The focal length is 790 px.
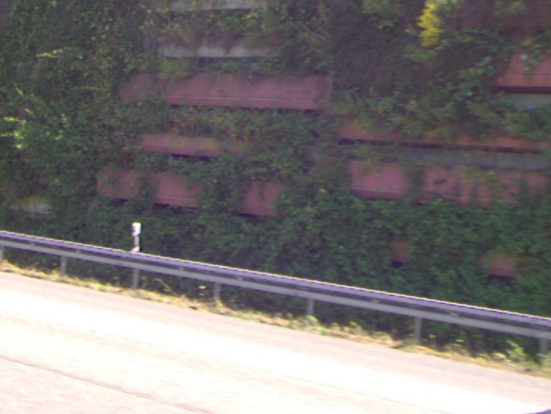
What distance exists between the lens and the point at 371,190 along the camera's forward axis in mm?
17214

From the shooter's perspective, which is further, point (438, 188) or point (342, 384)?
point (438, 188)

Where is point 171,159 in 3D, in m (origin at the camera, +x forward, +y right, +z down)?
(19.56, -2.58, -1.12)

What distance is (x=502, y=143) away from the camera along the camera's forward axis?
16248mm

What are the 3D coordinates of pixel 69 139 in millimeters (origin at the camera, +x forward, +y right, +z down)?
(20613, -5398, -1685)

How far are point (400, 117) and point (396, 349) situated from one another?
5.86 meters

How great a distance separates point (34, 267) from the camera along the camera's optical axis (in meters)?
19.3

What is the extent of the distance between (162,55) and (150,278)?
20.2ft

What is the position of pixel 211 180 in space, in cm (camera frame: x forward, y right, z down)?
(1833, -150, -59)

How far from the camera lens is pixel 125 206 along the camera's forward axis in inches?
767

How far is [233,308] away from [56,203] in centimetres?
685

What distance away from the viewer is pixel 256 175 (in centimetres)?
1859

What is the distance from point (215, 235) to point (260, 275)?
1480 mm

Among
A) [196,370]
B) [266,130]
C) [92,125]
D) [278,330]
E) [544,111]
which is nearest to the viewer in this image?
[196,370]

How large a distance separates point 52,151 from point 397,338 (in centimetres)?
1073

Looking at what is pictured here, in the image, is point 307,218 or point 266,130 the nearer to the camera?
point 307,218

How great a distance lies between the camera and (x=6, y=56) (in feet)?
76.0

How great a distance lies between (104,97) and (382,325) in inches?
399

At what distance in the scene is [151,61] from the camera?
67.9 ft

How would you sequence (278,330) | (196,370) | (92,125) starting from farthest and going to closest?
(92,125) → (278,330) → (196,370)

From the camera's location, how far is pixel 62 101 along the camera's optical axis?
21850 mm

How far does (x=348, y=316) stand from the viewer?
15445mm

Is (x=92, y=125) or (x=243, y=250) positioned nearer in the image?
(x=243, y=250)
